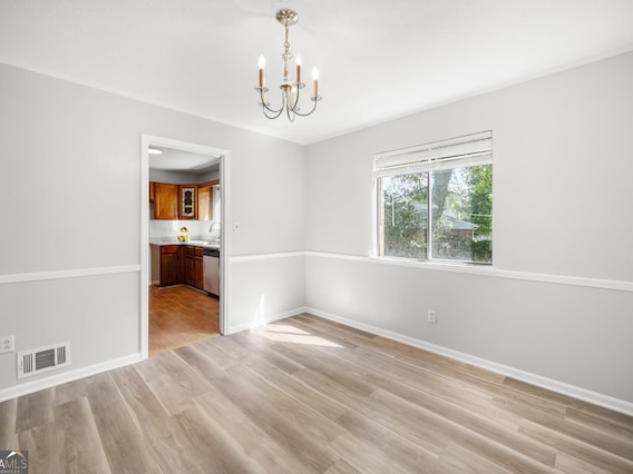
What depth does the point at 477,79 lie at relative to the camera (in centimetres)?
256

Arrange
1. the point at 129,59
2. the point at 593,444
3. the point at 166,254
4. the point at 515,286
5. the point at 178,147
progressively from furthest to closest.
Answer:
the point at 166,254 > the point at 178,147 > the point at 515,286 > the point at 129,59 > the point at 593,444

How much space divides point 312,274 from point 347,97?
8.30 feet

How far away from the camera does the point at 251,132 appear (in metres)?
3.85

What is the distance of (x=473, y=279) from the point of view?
288 centimetres

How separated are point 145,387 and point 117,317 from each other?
2.49 feet

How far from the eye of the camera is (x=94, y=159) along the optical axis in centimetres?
264

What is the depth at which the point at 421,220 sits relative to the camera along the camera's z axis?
133 inches

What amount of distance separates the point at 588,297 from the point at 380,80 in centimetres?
241

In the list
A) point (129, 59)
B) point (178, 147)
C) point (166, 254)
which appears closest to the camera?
point (129, 59)

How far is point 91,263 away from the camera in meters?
2.65

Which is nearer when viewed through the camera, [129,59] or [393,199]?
[129,59]

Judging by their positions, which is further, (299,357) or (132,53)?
(299,357)

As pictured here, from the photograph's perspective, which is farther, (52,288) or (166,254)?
(166,254)

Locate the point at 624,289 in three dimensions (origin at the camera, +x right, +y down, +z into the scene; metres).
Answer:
(2.23, 0.38, 2.16)

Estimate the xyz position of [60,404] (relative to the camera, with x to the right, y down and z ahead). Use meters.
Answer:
(-1.93, 1.27, 2.22)

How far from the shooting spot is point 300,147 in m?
4.48

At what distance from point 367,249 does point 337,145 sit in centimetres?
151

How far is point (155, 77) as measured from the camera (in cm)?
249

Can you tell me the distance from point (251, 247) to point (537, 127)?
3.23 meters

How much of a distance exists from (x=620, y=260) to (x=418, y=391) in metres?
1.78

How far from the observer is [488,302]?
278cm

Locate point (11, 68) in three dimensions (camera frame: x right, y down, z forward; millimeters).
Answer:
(-2355, -1304, 2268)
